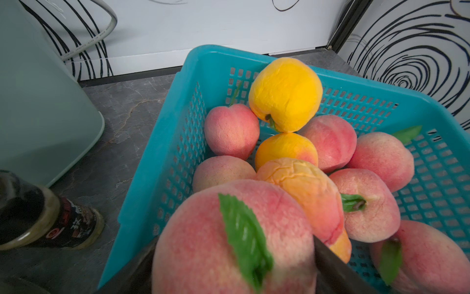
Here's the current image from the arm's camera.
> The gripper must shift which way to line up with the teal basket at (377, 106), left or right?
Right.
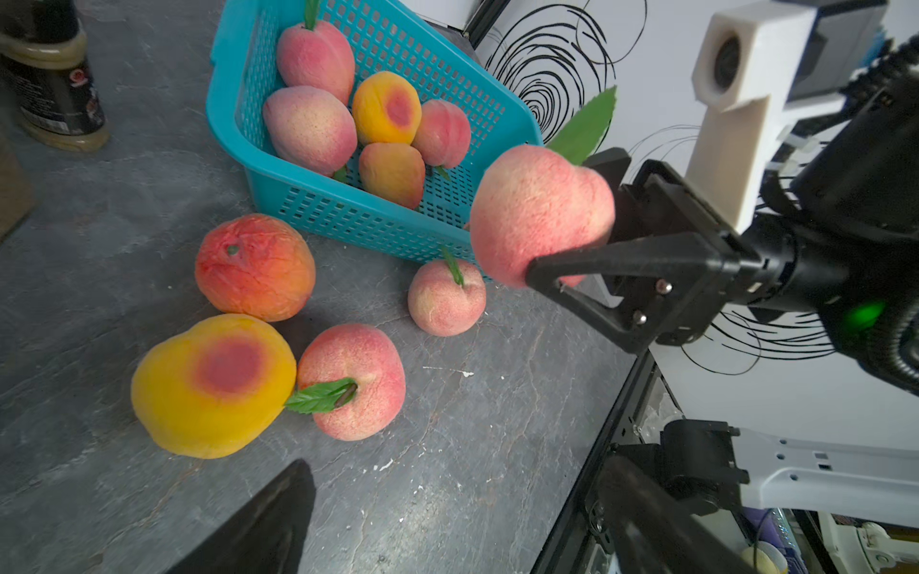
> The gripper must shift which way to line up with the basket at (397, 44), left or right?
Left.
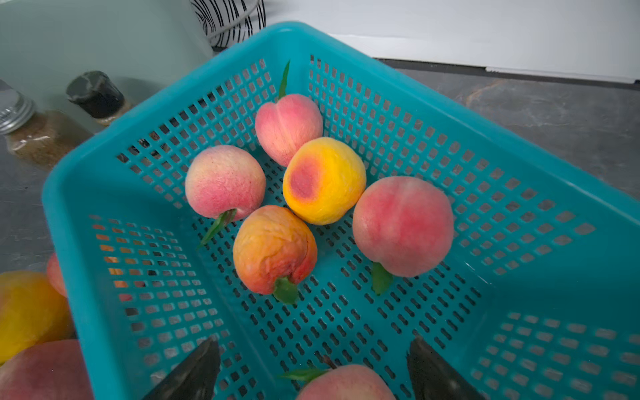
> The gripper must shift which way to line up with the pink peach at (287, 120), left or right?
Left.
